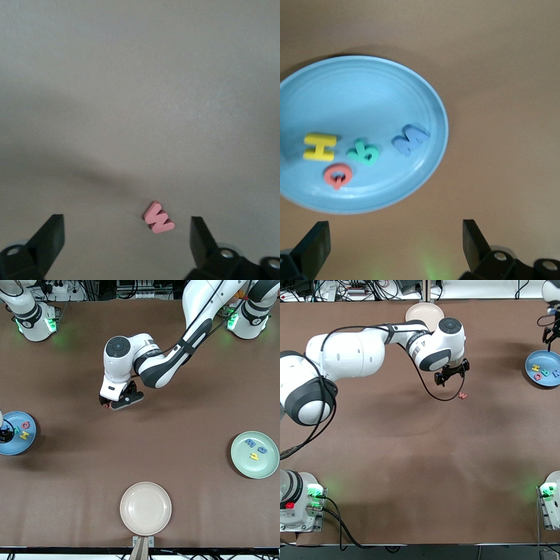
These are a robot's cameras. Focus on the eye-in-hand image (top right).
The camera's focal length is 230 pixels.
[request] Which way is the blue plate at (416, 99), left or right of the gripper jaws?
[reply] right
[request] how far do I still have to push forward to be even with the blue plate at (416, 99)
Use cm.
[reply] 9.1 cm
